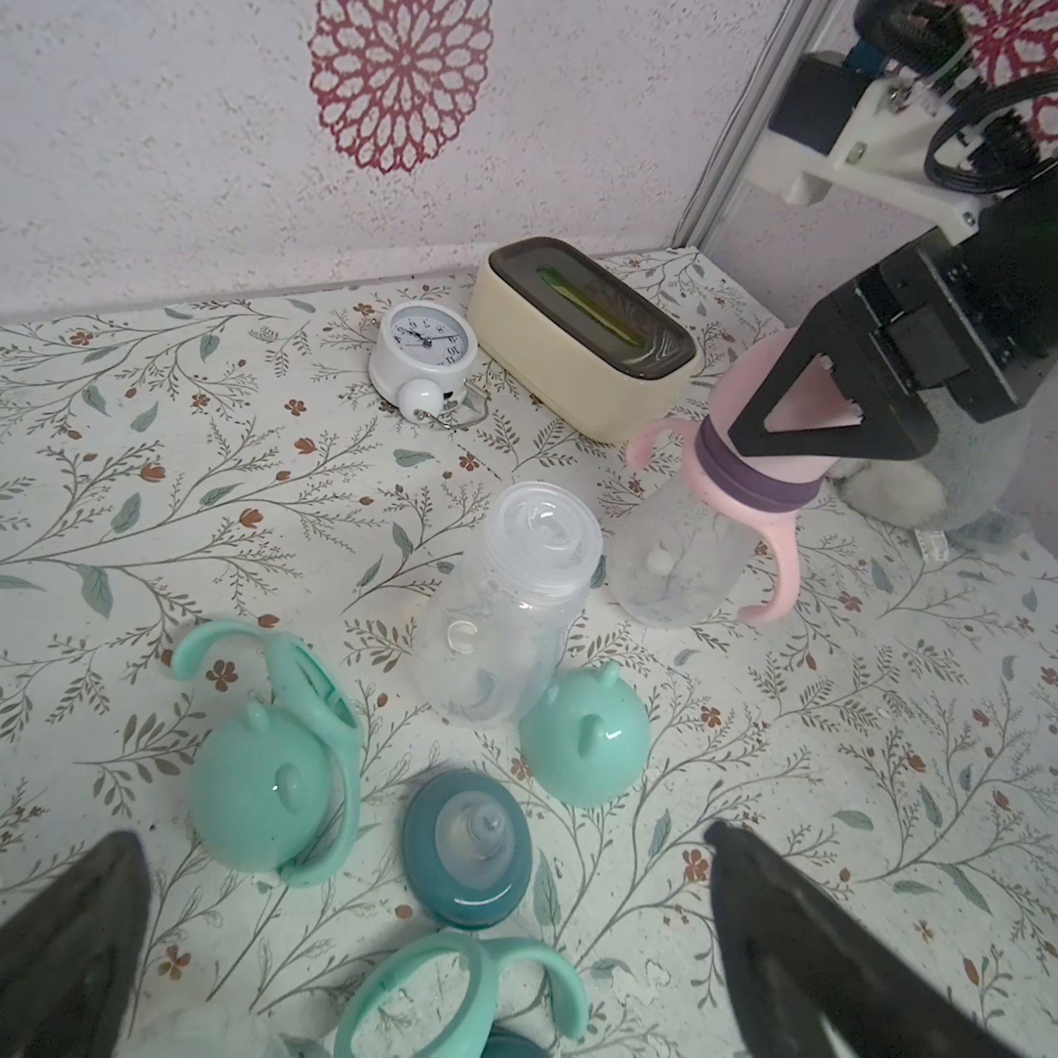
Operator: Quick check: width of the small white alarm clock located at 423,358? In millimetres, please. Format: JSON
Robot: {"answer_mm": 73}
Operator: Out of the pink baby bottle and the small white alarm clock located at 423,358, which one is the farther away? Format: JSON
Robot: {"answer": "small white alarm clock"}
